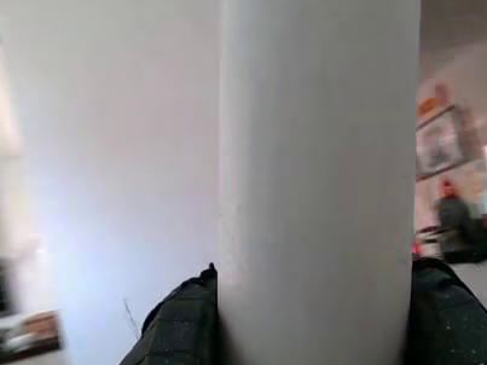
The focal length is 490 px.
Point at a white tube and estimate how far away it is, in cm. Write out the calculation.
Location: (322, 16)
Opposite edges: (221, 231), (410, 234)
Span in pixels = √((410 - 221)² + (234 - 231)²) = 189 px
True span ≈ 2.9 cm
Depth = focal length × true span / span in pixels = 490 × 2.9 / 189 = 7.5 cm
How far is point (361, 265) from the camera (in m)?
0.07
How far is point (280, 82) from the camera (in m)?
0.07
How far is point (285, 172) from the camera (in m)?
0.07
